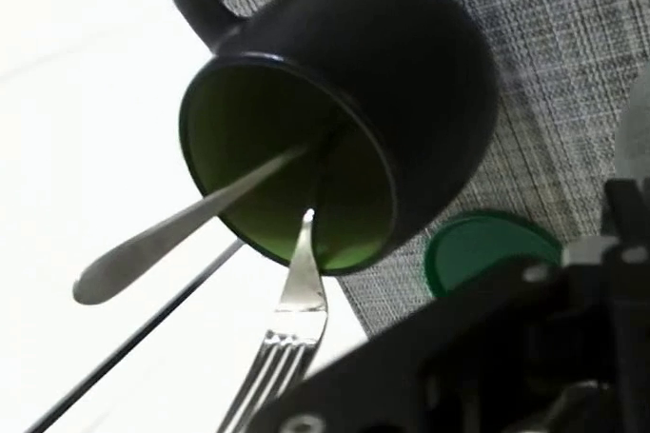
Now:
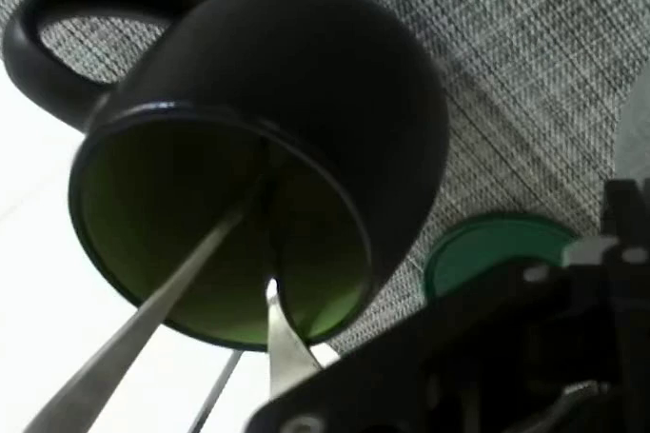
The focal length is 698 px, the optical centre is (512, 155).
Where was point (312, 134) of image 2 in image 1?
[382, 118]
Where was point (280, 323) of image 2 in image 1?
[305, 246]
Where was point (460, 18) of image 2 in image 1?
[535, 45]
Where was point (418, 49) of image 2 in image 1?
[490, 63]
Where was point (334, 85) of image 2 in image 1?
[412, 80]
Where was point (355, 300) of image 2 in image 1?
[372, 251]
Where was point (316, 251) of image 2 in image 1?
[352, 198]
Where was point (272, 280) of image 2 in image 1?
[311, 209]
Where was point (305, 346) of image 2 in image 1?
[319, 274]
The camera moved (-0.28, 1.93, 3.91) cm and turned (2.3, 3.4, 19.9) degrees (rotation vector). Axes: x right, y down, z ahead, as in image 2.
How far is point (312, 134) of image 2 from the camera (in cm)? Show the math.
Same point in image 1: (382, 118)
Lens distortion: small
Without the rotation = (382, 118) rotated by (-2.3, -3.4, -19.9) degrees = (339, 199)
Shift in y = 199 - 134 = 65 px
Pixels from centre = 199 - 155 = 44 px
Depth = (focal length * move down - pixels from centre * move ahead) / shift = (698 * 1.93 - 44 * 3.91) / 65 = (1347.14 - 172.04) / 65 = 1175.1 / 65 = 18.1 cm
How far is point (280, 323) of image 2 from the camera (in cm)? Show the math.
Same point in image 1: (305, 246)
Lens distortion: small
Without the rotation = (305, 246) rotated by (-2.3, -3.4, -19.9) degrees = (308, 350)
Shift in x = 308 - 280 = 28 px
Pixels from centre = 308 - 512 = -204 px
Depth = (focal length * move right - pixels from centre * move ahead) / shift = (698 * (-0.28) - (-204) * 3.91) / 28 = (-195.44 - (-797.64)) / 28 = 602.2 / 28 = 21.5 cm
